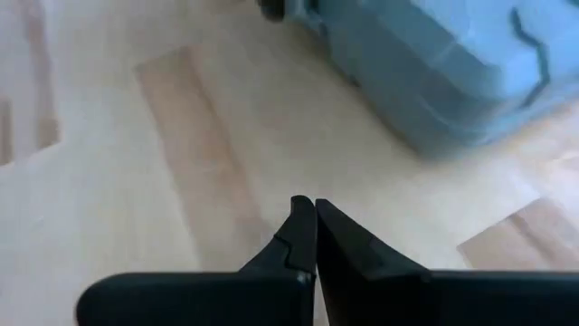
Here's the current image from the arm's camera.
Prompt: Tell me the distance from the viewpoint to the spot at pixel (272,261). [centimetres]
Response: About 6.1 cm

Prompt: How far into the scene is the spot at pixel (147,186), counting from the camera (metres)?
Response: About 0.132 m

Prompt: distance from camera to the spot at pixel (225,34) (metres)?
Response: About 0.176 m

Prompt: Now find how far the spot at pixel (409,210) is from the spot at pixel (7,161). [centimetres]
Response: About 18.9 cm

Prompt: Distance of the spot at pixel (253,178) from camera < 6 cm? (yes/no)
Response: No

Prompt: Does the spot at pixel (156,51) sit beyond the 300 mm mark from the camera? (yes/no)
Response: No

